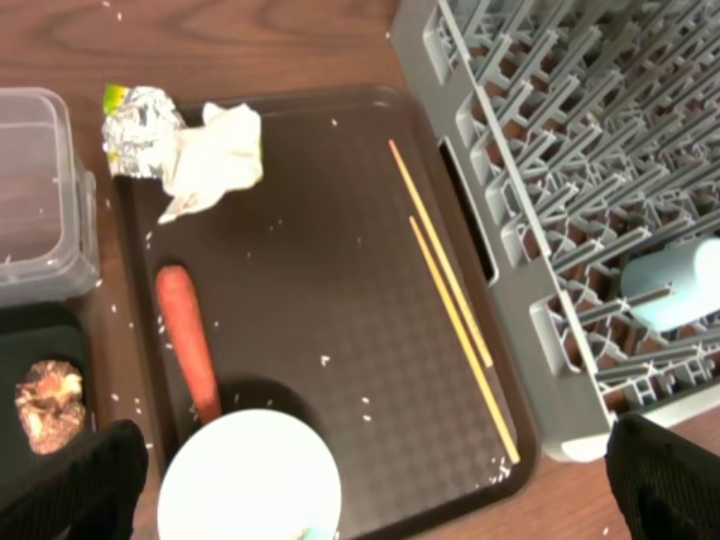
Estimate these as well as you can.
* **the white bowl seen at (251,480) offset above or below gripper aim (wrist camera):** 22.7cm down
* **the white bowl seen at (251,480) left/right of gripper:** left
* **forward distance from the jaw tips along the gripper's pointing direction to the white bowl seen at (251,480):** 18.4cm
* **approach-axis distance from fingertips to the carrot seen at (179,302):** 25.6cm
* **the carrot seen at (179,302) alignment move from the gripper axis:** 15.3cm left, then 11.6cm down
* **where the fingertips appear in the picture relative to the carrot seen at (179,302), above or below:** below
